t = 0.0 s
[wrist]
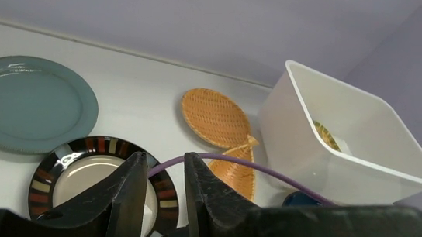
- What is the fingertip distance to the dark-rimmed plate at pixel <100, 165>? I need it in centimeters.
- 36.0cm away.
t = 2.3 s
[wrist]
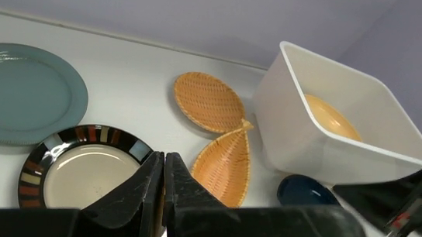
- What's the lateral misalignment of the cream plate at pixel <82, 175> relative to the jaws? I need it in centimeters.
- It's 13.3cm left.
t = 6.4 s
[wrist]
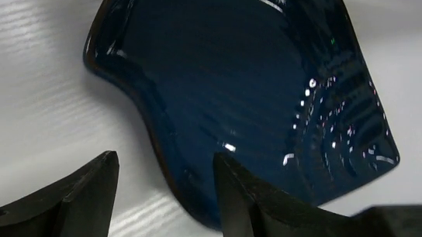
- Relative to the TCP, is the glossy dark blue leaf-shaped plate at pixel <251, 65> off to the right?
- yep
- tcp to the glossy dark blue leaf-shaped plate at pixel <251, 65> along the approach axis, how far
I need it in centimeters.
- About 6.2cm.
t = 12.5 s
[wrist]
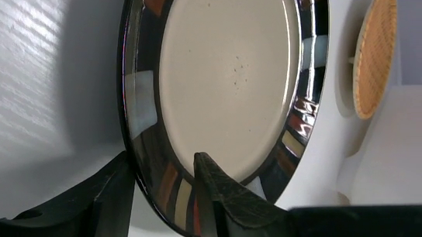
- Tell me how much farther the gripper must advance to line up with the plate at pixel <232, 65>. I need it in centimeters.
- 7.0cm more.
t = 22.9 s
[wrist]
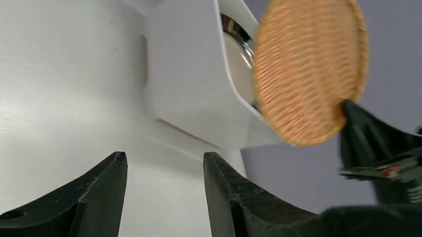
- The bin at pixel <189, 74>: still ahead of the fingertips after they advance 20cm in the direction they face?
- yep
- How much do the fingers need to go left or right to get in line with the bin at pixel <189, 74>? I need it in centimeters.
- Maybe 2.7cm right.
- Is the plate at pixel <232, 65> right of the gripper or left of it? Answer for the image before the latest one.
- Pretty sure it's right.
